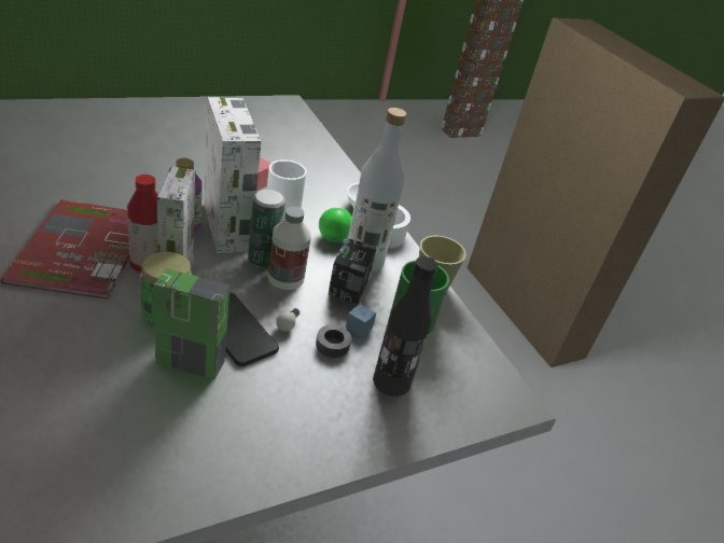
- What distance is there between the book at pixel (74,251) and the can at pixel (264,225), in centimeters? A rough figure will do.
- 31 centimetres
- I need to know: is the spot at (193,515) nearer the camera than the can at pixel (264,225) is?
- yes
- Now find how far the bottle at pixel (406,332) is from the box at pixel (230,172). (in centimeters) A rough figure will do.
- 41 centimetres
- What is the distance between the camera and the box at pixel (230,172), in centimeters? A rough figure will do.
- 109 centimetres
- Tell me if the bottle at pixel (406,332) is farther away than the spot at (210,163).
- no
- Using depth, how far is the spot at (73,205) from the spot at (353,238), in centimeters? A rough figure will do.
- 50 centimetres
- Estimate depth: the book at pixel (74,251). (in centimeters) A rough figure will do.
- 111 centimetres
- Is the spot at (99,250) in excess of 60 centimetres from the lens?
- yes
